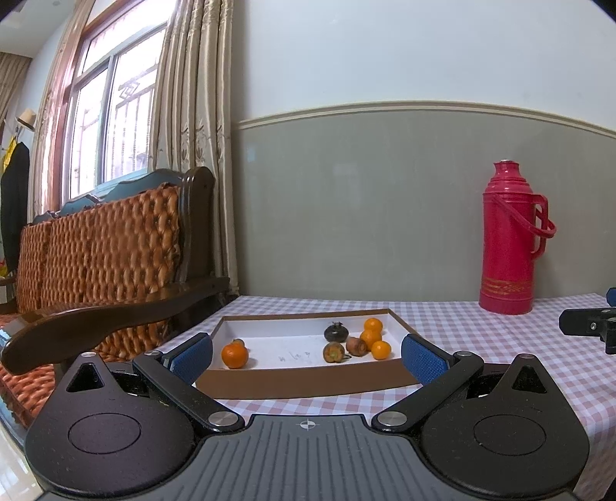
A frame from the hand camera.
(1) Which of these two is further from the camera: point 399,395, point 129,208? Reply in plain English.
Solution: In this photo, of point 399,395 and point 129,208, the more distant one is point 129,208.
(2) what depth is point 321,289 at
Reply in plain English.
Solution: Measured from the camera, point 321,289 is 835 mm away.
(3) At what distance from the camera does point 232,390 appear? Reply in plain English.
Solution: The camera is separated from point 232,390 by 330 mm.
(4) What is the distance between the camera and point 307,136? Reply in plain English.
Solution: Point 307,136 appears at a camera distance of 779 mm.
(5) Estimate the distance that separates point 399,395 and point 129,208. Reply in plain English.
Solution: A straight line from point 399,395 to point 129,208 would be 895 mm long.
